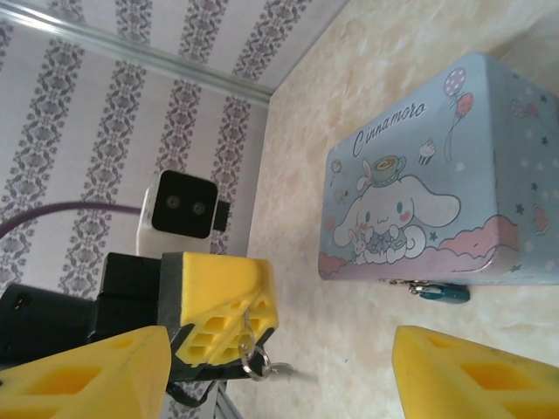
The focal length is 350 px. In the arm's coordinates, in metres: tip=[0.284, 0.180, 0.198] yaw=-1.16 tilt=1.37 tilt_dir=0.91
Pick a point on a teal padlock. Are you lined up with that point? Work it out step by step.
Teal padlock: pixel (444, 292)
Going straight down, the gripper lands: right of the picture
Offset right in the picture ≈ -0.080 m
Offset up in the picture ≈ 0.063 m
Picture right, in the arm's axes = (cos(yaw), sin(yaw)) = (cos(-1.16), sin(-1.16)) = (0.399, -0.917)
Picture up, in the arm's axes = (-sin(yaw), cos(yaw)) = (0.917, 0.399)
Move = offset right * picture right + offset up * picture up = -0.080 * (0.399, -0.917) + 0.063 * (0.917, 0.399) = (0.026, 0.098) m
Target = tip + move = (0.284, 0.180) + (0.026, 0.098) = (0.310, 0.278) m
Length of the move = sqrt(0.026^2 + 0.098^2) = 0.101 m
Lined up (within 0.02 m)? 0.101 >= 0.02, so no
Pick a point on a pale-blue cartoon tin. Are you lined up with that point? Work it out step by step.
Pale-blue cartoon tin: pixel (419, 201)
Going straight down, the gripper lands: right of the picture
Offset right in the picture ≈ -0.037 m
Offset up in the picture ≈ 0.101 m
Picture right, in the arm's axes = (cos(yaw), sin(yaw)) = (cos(-1.16), sin(-1.16)) = (0.399, -0.917)
Picture up, in the arm's axes = (-sin(yaw), cos(yaw)) = (0.917, 0.399)
Move = offset right * picture right + offset up * picture up = -0.037 * (0.399, -0.917) + 0.101 * (0.917, 0.399) = (0.078, 0.074) m
Target = tip + move = (0.284, 0.180) + (0.078, 0.074) = (0.362, 0.254) m
Length of the move = sqrt(0.078^2 + 0.074^2) = 0.108 m
Lined up (within 0.02 m)? 0.108 >= 0.02, so no
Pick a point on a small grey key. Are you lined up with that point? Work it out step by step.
Small grey key: pixel (301, 377)
Going straight down, the gripper lands: right of the picture
Offset right in the picture ≈ -0.357 m
Offset up in the picture ≈ 0.045 m
Picture right, in the arm's axes = (cos(yaw), sin(yaw)) = (cos(-1.16), sin(-1.16)) = (0.399, -0.917)
Picture up, in the arm's axes = (-sin(yaw), cos(yaw)) = (0.917, 0.399)
Move = offset right * picture right + offset up * picture up = -0.357 * (0.399, -0.917) + 0.045 * (0.917, 0.399) = (-0.101, 0.345) m
Target = tip + move = (0.284, 0.180) + (-0.101, 0.345) = (0.183, 0.525) m
Length of the move = sqrt((-0.101)^2 + 0.345^2) = 0.359 m
Lined up (within 0.02 m)? 0.359 >= 0.02, so no
